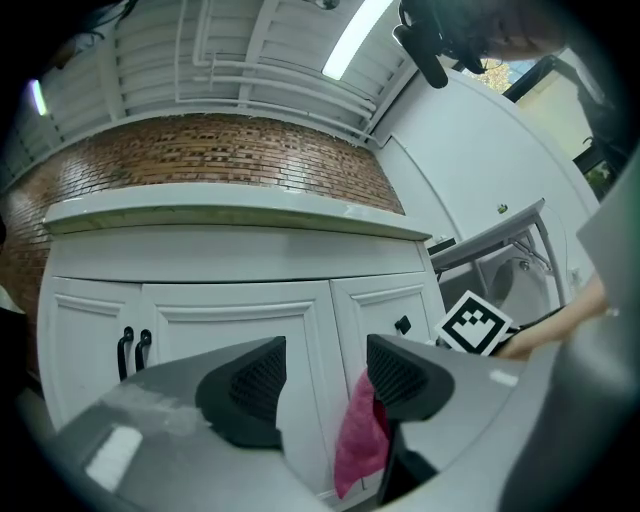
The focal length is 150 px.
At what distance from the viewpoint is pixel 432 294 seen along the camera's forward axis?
0.338 metres

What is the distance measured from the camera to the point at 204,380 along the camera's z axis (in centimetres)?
3.7

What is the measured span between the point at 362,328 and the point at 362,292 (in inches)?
2.42

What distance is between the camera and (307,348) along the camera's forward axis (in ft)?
0.642

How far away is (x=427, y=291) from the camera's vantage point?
332 mm

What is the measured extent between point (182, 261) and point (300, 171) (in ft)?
3.515

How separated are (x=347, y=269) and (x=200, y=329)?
0.798 feet

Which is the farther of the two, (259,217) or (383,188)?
(383,188)

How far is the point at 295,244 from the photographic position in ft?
0.812

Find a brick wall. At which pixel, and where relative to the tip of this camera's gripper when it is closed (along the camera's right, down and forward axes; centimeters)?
(201, 161), offset (-80.7, -69.5, 62.7)

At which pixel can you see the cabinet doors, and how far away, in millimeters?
(241, 331), 174 millimeters

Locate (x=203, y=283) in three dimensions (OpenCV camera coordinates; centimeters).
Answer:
(-16.3, 3.5, 17.5)

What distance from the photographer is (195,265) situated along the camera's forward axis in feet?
0.578

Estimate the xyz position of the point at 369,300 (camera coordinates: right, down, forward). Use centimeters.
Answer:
(8.4, 7.5, 25.8)

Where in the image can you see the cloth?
(359, 441)

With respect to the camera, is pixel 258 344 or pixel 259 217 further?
pixel 259 217

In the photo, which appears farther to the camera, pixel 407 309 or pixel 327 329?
pixel 407 309

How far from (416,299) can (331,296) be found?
0.216 m

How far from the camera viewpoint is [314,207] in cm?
24.0

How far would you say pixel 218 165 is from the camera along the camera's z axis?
0.776 m
